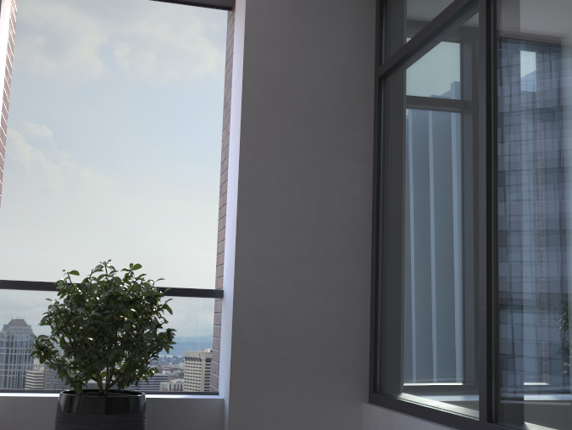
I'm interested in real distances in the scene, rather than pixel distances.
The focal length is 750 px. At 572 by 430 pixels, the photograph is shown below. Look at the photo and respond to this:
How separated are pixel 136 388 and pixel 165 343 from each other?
0.70 m

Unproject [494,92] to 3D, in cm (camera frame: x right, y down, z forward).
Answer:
(86, -50, 310)

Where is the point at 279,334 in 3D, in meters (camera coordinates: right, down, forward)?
(-0.04, 0.65, 4.09)

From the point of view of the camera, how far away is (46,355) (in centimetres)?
361

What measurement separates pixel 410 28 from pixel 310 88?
2.17 ft

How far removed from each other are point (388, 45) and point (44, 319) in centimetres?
239

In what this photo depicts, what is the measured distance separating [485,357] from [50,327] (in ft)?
7.83

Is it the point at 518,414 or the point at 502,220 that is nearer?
the point at 518,414

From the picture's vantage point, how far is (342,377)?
163 inches

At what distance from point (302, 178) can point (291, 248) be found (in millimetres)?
400

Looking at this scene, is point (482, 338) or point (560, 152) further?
point (482, 338)

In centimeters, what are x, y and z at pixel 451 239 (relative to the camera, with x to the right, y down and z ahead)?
(74, 11, 338)

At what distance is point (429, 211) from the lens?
3.63 metres

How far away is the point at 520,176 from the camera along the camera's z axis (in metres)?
2.86

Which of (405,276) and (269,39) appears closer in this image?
(405,276)

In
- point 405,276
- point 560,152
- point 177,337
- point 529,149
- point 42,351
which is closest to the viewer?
point 560,152

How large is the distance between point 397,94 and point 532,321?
178cm

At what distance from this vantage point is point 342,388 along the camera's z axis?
13.6 ft

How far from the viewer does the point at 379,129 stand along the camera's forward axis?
4.33 m

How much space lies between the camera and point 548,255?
2647 millimetres

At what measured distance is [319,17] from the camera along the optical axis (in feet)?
14.4

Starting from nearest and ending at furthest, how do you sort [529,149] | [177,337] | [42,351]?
1. [529,149]
2. [42,351]
3. [177,337]

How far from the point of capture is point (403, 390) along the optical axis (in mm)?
3769
